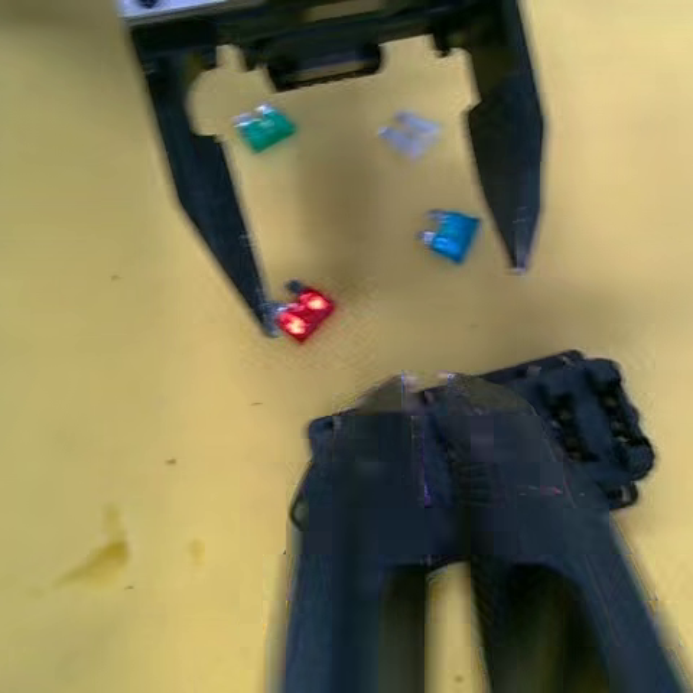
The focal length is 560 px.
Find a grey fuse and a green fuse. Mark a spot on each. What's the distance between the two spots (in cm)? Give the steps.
Grey fuse: pixel (407, 133), depth ≈ 22.2 cm
Green fuse: pixel (264, 130), depth ≈ 21.3 cm
Gap across the image ≈ 5.5 cm
Depth gap = 22.2 − 21.3 = 0.9 cm
Straight-line distance = √(gap across the image² + depth gap²) = √(5.5² + 0.9²) = 5.6 cm
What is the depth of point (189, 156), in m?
0.139
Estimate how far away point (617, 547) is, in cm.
6.1
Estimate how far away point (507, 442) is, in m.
0.070
